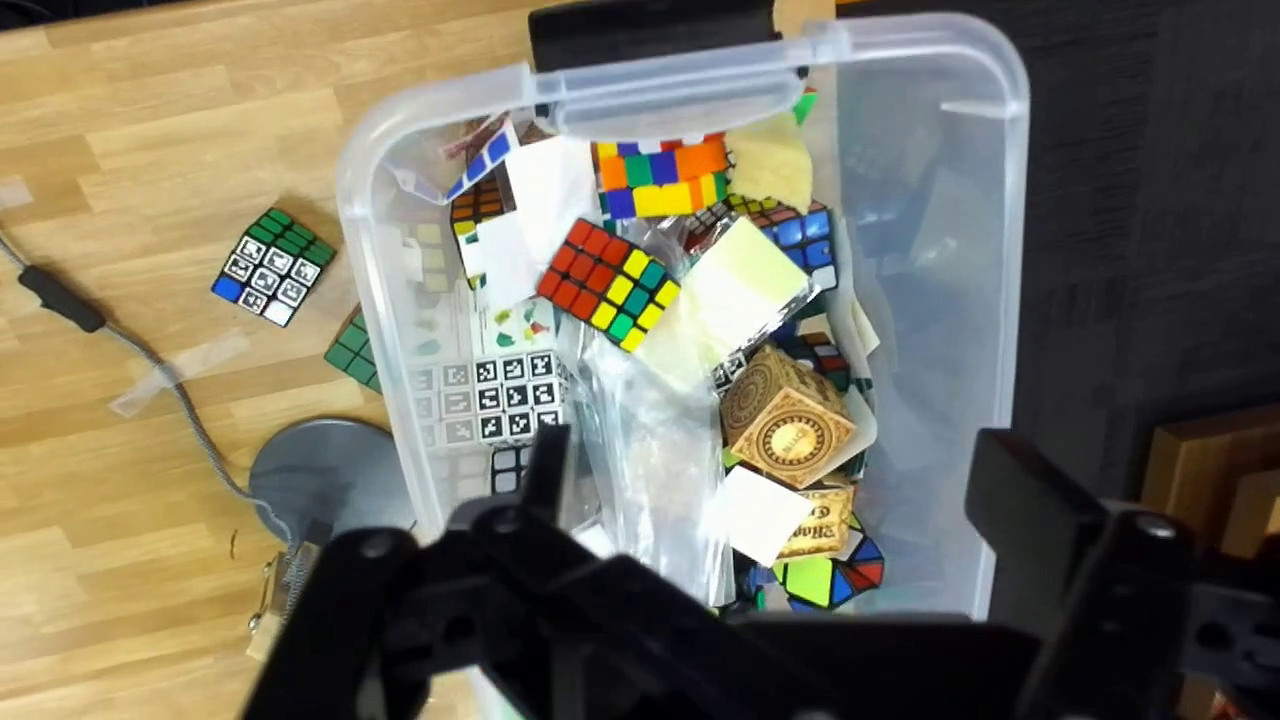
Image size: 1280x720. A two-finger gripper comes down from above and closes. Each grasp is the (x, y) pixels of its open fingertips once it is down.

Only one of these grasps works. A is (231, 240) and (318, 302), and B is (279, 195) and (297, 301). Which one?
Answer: A

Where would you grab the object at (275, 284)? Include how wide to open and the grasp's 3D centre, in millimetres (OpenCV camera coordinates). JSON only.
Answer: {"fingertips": [[229, 236], [328, 295]], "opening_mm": 75, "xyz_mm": [-261, -70, 532]}

